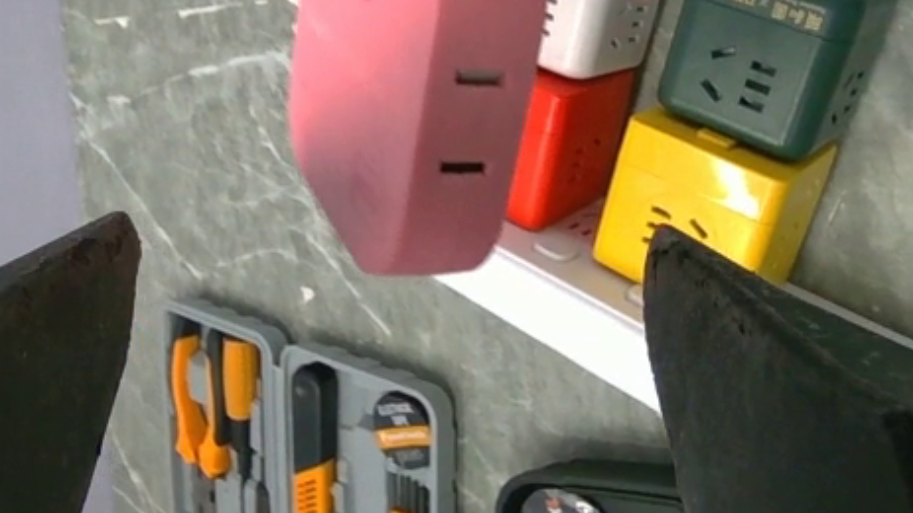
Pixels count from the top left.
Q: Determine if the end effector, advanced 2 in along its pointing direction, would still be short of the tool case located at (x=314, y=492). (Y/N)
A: Y.
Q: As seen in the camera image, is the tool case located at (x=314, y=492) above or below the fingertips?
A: Below.
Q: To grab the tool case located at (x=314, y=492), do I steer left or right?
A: Left.
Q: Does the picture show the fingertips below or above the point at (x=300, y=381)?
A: Above.
